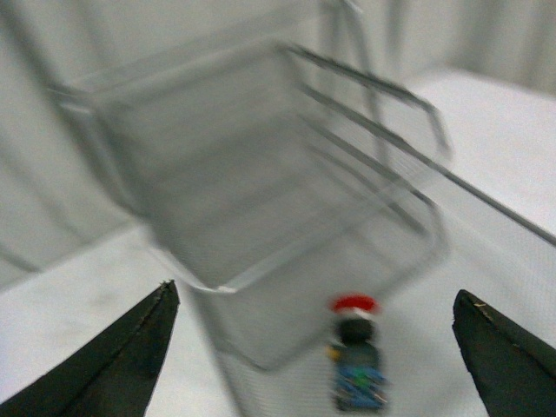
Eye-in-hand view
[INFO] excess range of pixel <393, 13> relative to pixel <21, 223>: 11cm.
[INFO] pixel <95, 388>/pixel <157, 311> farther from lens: Pixel <157, 311>.
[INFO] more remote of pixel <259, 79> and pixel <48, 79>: Pixel <259, 79>.
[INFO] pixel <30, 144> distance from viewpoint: 42cm.
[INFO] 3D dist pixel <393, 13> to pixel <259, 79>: 28cm.
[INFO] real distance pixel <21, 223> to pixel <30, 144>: 12cm.
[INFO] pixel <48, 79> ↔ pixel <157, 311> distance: 42cm.
